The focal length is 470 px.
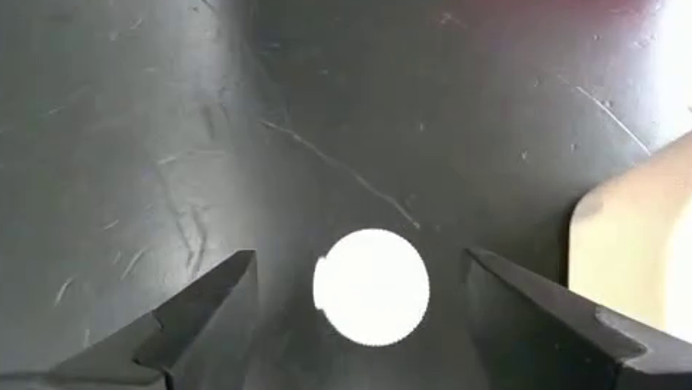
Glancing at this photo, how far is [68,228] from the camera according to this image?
16.5cm

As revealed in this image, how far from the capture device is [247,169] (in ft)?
0.580

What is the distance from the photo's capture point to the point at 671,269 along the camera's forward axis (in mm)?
123

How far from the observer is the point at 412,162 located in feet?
0.605

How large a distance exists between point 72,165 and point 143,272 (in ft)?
0.161

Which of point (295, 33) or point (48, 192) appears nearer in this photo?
point (48, 192)

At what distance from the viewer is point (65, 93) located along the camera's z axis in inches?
6.93

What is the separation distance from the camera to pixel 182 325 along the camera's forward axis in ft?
0.225

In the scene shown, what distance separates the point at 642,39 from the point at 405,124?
4.51 inches

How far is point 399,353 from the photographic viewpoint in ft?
0.551

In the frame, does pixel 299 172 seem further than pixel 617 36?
No

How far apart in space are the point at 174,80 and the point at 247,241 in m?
0.071

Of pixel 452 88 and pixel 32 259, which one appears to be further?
pixel 452 88

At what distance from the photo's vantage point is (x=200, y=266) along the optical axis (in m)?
0.167

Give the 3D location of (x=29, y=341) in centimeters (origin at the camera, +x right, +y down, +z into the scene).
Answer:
(-10.9, 5.0, 15.5)

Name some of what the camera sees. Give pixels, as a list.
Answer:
- round white-capped bottle (372,288)

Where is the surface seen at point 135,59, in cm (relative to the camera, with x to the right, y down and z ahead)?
(-8.4, -5.4, 18.2)

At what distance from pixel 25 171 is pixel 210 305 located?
0.448ft
